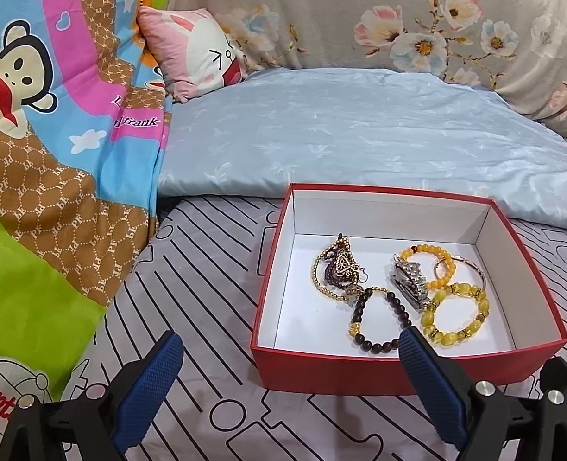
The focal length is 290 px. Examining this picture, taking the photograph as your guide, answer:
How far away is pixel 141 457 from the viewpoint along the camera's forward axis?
0.446 ft

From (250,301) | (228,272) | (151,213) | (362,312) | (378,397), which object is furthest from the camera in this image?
(151,213)

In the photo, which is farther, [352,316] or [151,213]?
[151,213]

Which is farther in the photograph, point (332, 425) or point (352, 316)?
point (352, 316)

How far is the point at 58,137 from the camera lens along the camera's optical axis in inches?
12.29

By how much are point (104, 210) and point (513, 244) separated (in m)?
0.503

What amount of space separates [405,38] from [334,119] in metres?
0.656

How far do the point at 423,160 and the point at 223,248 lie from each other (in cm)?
31.4

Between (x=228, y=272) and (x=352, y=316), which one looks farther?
(x=228, y=272)

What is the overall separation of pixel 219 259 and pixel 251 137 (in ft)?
0.827

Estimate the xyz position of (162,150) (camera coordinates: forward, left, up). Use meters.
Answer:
(0.432, 0.201, 0.134)

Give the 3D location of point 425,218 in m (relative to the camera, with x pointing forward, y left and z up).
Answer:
(0.283, -0.155, 0.015)

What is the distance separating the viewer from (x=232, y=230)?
1.087 feet

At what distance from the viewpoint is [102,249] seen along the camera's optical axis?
33.4 centimetres

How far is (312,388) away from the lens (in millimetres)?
173

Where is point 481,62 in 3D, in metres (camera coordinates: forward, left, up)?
(0.756, -0.756, 0.668)

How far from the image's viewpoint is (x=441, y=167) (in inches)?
14.46

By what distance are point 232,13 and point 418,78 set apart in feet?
2.360

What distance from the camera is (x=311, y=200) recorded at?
293 mm

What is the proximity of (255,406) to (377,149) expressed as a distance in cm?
38.8

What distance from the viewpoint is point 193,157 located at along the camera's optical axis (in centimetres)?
41.5

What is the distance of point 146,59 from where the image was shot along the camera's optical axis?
2.117ft

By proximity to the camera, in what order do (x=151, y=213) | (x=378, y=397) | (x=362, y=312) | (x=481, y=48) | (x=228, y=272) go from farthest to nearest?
(x=481, y=48) → (x=151, y=213) → (x=228, y=272) → (x=362, y=312) → (x=378, y=397)
